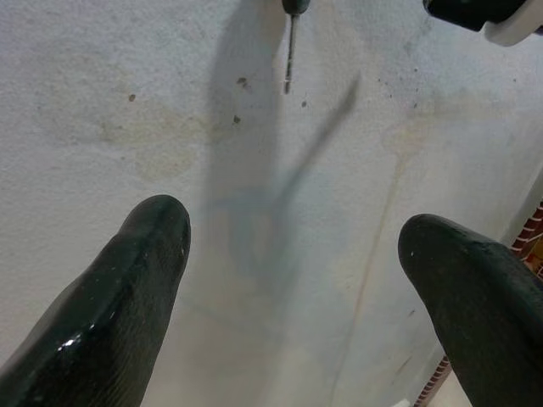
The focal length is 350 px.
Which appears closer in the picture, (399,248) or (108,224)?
(399,248)

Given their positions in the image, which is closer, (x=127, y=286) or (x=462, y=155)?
(x=127, y=286)

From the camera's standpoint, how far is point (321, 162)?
0.300 metres

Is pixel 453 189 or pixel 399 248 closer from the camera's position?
pixel 399 248

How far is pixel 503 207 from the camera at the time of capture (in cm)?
52.2

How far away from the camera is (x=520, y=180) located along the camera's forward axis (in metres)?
0.501

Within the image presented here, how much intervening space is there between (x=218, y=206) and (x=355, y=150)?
0.437 feet

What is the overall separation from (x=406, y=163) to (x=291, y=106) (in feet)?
0.521

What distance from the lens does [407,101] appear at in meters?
0.309

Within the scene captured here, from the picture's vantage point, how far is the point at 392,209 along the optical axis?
15.11 inches

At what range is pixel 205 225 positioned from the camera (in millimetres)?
278

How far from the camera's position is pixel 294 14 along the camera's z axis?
21.4cm

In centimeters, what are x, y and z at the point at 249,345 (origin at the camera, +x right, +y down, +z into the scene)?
(-3.0, 16.1, 39.1)

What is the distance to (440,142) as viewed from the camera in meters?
0.363

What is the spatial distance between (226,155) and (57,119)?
0.107 metres

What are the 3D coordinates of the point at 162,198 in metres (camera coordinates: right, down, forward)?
(-0.032, -0.001, 0.097)

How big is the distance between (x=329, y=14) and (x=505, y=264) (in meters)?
0.217

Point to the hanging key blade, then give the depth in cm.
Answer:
(290, 52), 23.4 cm
